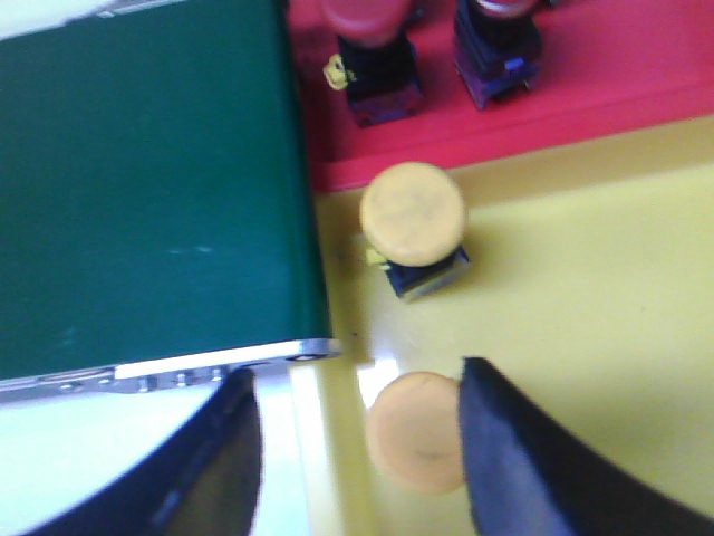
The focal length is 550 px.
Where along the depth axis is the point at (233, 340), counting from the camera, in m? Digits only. 0.198
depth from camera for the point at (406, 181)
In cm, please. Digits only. 19.7
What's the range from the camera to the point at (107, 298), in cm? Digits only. 20.9
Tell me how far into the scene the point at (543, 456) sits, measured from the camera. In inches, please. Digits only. 3.0
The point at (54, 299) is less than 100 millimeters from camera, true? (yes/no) no
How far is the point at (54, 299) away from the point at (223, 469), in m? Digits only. 0.150
